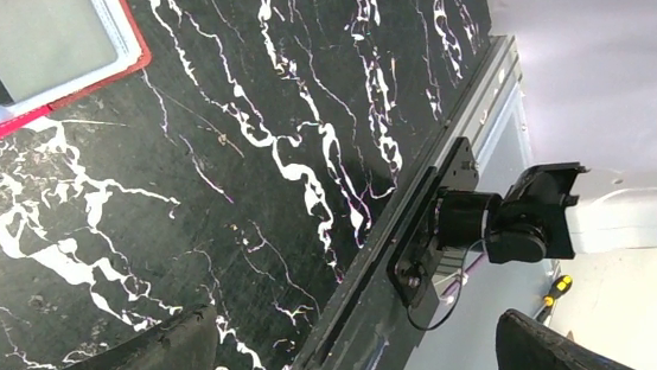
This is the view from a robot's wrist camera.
To centre the grey credit card at (17, 11), which direction would be productive to pan, right or left?

left

If the grey credit card at (17, 11) were pushed a little toward the left edge of the frame, would it get farther from the centre?

yes

